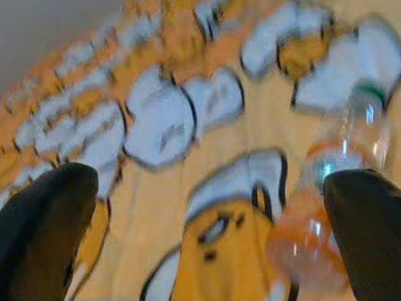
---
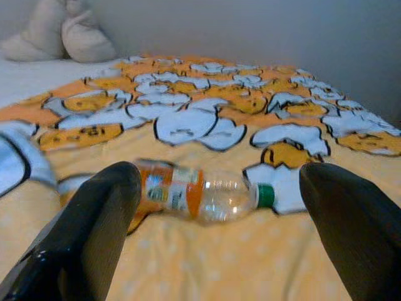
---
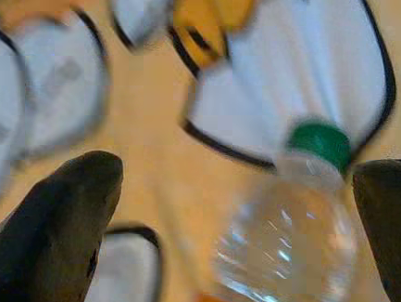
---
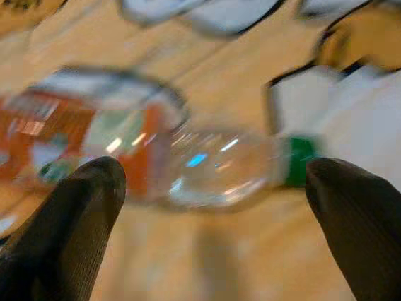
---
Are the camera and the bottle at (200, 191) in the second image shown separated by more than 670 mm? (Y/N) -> N
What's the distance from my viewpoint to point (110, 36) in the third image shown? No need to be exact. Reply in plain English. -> 281 mm or so.
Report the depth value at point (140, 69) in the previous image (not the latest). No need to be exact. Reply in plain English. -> 254 mm from the camera.
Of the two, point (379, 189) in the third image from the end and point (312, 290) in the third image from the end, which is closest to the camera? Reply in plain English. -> The nearer one is point (379, 189) in the third image from the end.
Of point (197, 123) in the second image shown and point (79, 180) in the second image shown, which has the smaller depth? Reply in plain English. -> It looks like point (79, 180) in the second image shown is nearer.
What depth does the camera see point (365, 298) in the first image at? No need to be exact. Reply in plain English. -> Roughly 86 mm.
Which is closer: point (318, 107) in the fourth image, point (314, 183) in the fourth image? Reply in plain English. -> Point (314, 183) in the fourth image is nearer.
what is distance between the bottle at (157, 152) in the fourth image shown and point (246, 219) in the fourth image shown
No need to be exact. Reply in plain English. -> 68 mm or so.
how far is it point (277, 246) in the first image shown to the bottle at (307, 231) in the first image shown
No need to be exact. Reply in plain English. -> Estimated: 28 mm.
